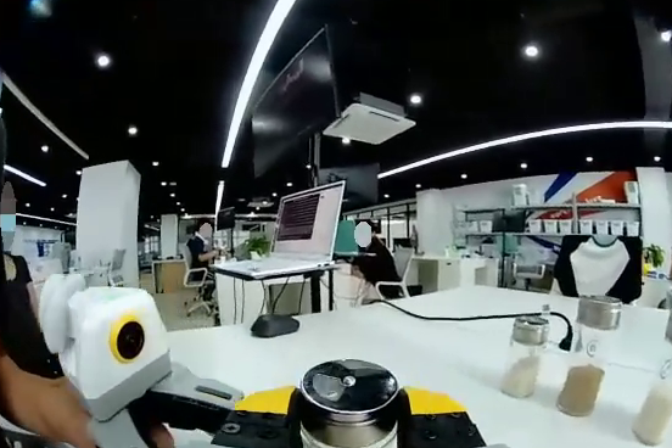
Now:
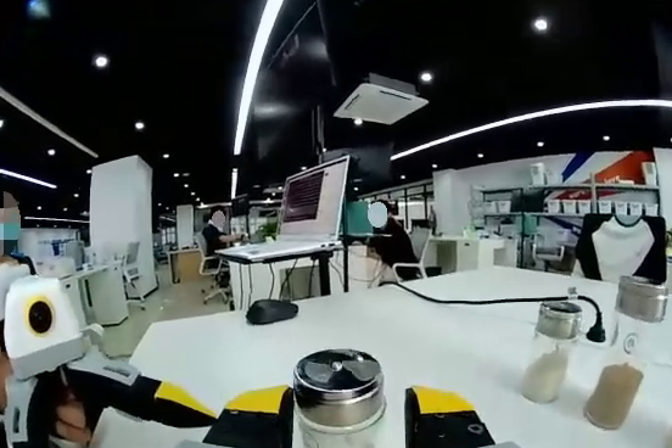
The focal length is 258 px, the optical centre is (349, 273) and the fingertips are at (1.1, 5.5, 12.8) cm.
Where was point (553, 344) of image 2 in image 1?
[527, 351]
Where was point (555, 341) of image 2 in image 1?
[528, 348]
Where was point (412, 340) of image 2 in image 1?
[405, 351]
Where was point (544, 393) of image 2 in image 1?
[521, 390]
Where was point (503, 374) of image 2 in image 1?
[485, 375]
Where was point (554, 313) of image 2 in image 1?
[525, 325]
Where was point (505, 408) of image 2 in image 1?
[488, 403]
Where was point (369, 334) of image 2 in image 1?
[366, 346]
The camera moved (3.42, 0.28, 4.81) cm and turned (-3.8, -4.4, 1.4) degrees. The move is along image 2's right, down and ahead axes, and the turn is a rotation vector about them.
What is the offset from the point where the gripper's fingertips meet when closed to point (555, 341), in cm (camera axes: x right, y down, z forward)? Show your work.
Match in image 1: (528, 348)
Lens distortion: large, but it mostly cancels out here
Corrected for the turn = (528, 348) rotated by (3.8, 4.4, -1.4) degrees = (557, 329)
Shift in y = 329 − 341 = -12 px
Pixels from centre = 329 − 273 = 56 px
Depth = (focal length × move down − pixels from centre × move ahead) / shift = (258 × 0.28 − 56 × 4.81) / (-12) = (72.24 − 269.36) / (-12) = -197.12 / (-12) = 16.4 cm
Right of the camera ≈ 17.8 cm
Down from the camera ≈ 5.9 cm
Offset = (right, down, depth) − fingertips = (17.8, 5.9, 16.4) − (1.1, 5.5, 12.8) = (16.7, 0.4, 3.6) cm
Between the fingers? no
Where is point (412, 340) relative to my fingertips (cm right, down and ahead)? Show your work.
Match in image 1: (405, 351)
Lens distortion: small
Corrected for the turn = (405, 351) rotated by (3.8, 4.4, -1.4) degrees = (427, 332)
Shift in x = 427 − 412 = 15 px
Pixels from centre = 427 − 349 = 78 px
Depth = (focal length × move right − pixels from centre × move ahead) / shift = (258 × 3.42 − 78 × 4.81) / 15 = (882.36 − 375.18) / 15 = 507.18 / 15 = 33.8 cm
Right of the camera ≈ 8.6 cm
Down from the camera ≈ 9.1 cm
Offset = (right, down, depth) − fingertips = (8.6, 9.1, 33.8) − (1.1, 5.5, 12.8) = (7.5, 3.6, 21.0) cm
Between the fingers? no
